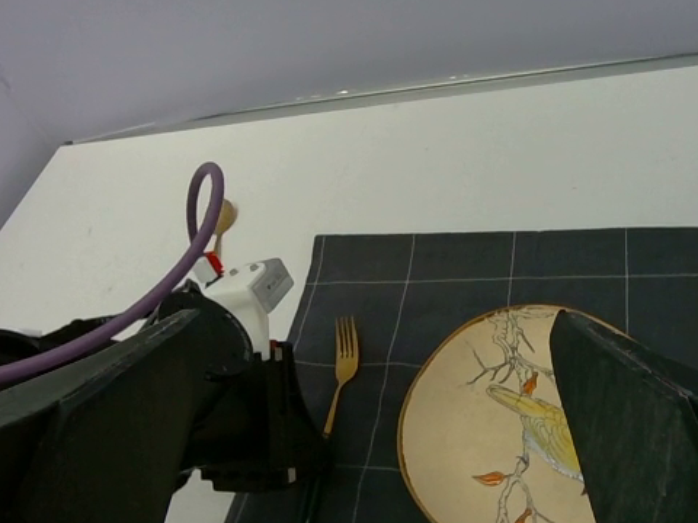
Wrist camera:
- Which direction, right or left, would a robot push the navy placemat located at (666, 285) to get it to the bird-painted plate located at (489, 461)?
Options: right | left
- left
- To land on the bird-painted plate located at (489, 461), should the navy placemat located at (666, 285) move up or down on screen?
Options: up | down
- down
